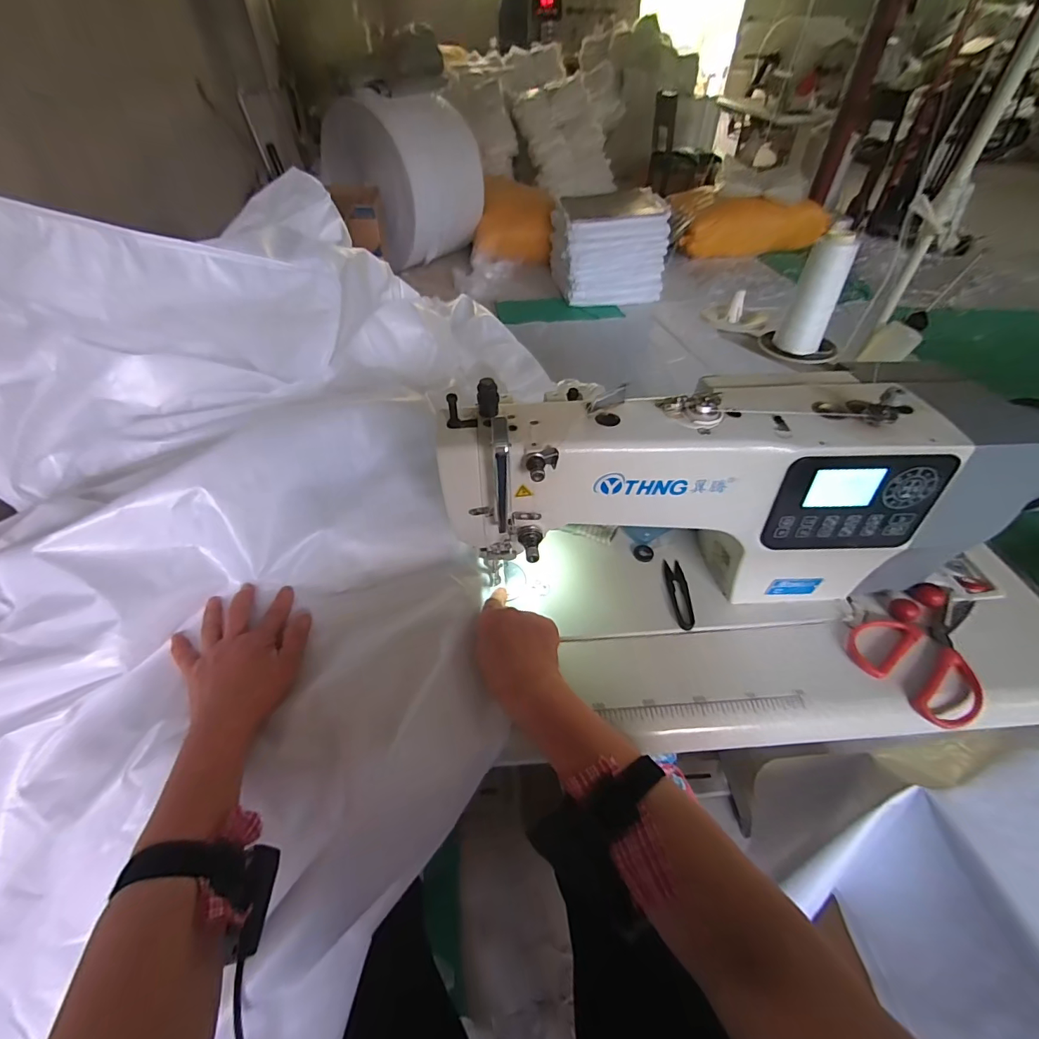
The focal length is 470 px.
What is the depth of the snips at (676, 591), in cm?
55.5
